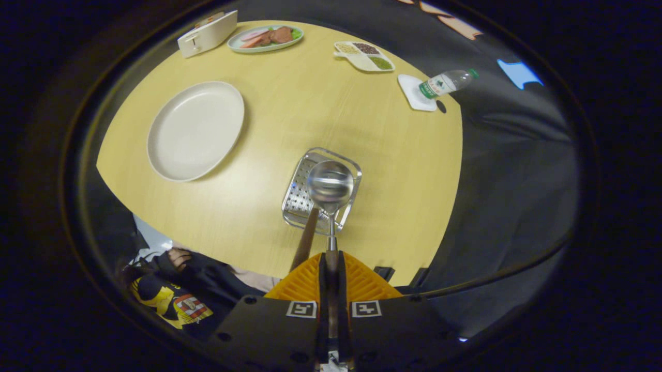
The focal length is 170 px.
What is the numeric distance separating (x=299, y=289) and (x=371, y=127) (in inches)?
13.46

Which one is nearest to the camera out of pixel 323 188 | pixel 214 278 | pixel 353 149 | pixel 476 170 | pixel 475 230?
pixel 323 188

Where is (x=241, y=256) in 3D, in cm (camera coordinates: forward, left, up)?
(25.5, 17.1, -13.2)

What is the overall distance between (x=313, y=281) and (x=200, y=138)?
0.307 m

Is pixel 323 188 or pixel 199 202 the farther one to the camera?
pixel 199 202

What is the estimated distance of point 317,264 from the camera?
0.113 metres

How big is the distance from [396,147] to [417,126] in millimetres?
108

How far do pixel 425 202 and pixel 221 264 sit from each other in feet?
2.133

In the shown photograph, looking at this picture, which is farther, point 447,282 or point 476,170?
point 476,170

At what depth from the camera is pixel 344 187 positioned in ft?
0.494

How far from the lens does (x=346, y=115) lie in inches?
12.10

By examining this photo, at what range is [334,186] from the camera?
0.486 feet

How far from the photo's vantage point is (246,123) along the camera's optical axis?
0.814ft

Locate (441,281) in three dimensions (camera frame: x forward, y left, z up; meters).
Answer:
(0.418, -0.361, -0.347)

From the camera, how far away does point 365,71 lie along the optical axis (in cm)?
31.6

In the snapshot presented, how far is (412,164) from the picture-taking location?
14.23 inches

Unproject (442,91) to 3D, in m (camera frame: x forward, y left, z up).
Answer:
(0.281, -0.264, 0.287)

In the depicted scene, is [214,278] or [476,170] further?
[476,170]

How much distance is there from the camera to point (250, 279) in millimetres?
440

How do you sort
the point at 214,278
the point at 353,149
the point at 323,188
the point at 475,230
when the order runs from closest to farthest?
the point at 323,188 < the point at 353,149 < the point at 214,278 < the point at 475,230

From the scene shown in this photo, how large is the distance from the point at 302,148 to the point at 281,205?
0.395 feet

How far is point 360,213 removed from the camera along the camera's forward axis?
1.075 ft

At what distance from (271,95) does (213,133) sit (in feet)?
0.442
